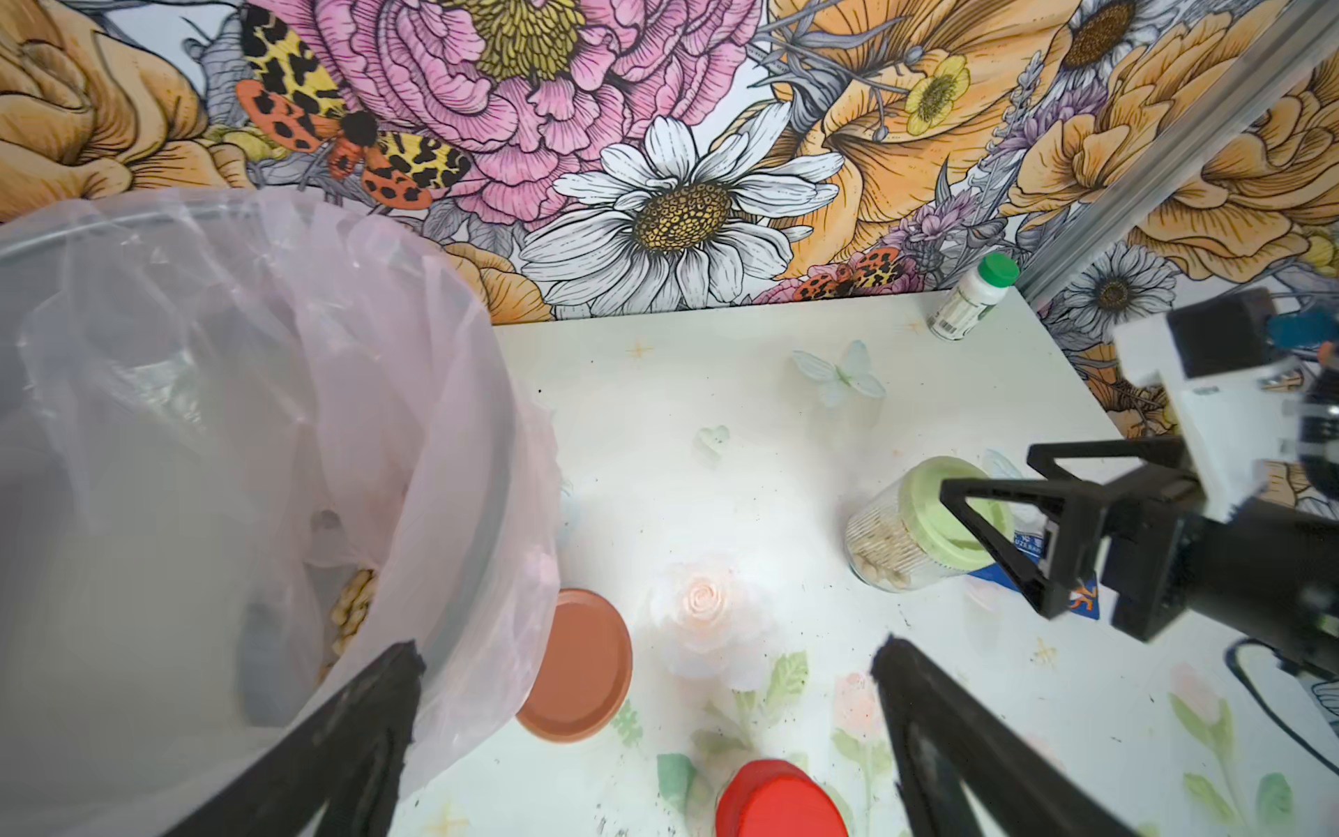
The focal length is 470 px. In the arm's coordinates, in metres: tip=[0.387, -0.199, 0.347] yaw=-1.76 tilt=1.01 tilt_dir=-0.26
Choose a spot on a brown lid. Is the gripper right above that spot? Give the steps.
Brown lid: at (575, 667)
Going straight down, the gripper lands at: (615, 694)
Error right in the image ≈ -0.025 m
Error up in the image ≈ 0.014 m
Image right, in the arm's axes = (cos(yaw), sin(yaw)) = (cos(-1.76), sin(-1.76)) = (-0.188, -0.982)
Image up, in the arm's axes = (-sin(yaw), cos(yaw)) = (0.982, -0.188)
Move = error right × image right + error up × image up = -0.025 × (-0.188, -0.982) + 0.014 × (0.982, -0.188) = (0.018, 0.022) m
Target = tip + move = (0.387, -0.199) + (0.018, 0.022) = (0.405, -0.177) m
Distance to move = √(0.018² + 0.022²) = 0.028 m
Lined up (within 0.02 m)? 0.028 ≥ 0.02, so no
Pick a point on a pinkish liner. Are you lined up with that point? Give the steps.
Pinkish liner: at (218, 434)
Going straight down, the gripper lands at: (615, 694)
Error right in the image ≈ -0.223 m
Error up in the image ≈ 0.114 m
Image right, in the arm's axes = (cos(yaw), sin(yaw)) = (cos(-1.76), sin(-1.76)) = (-0.188, -0.982)
Image up, in the arm's axes = (-sin(yaw), cos(yaw)) = (0.982, -0.188)
Move = error right × image right + error up × image up = -0.223 × (-0.188, -0.982) + 0.114 × (0.982, -0.188) = (0.154, 0.198) m
Target = tip + move = (0.387, -0.199) + (0.154, 0.198) = (0.541, -0.001) m
Distance to move = √(0.154² + 0.198²) = 0.251 m
Lined up (within 0.02 m)? 0.251 ≥ 0.02, so no
